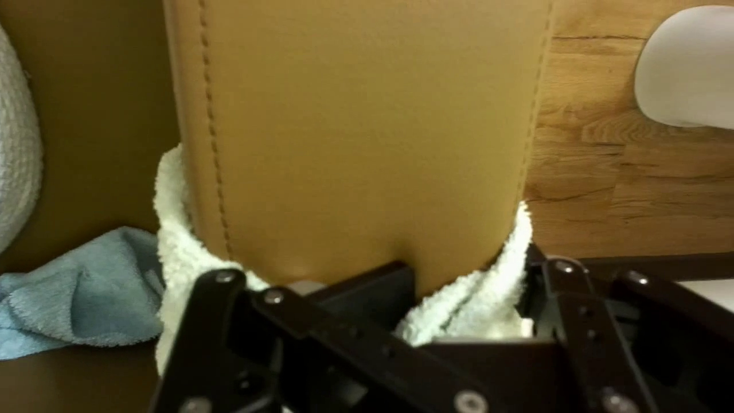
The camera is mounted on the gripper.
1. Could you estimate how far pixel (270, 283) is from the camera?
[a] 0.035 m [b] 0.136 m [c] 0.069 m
b
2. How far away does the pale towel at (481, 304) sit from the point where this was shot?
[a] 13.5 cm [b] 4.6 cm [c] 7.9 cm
a
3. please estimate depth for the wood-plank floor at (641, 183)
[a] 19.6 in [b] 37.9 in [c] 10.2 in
b
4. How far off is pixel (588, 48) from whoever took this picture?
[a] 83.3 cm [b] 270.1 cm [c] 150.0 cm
a
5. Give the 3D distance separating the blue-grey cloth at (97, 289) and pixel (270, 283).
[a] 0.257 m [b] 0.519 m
a
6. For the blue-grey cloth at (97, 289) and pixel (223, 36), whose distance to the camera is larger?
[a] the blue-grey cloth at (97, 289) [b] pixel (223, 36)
a
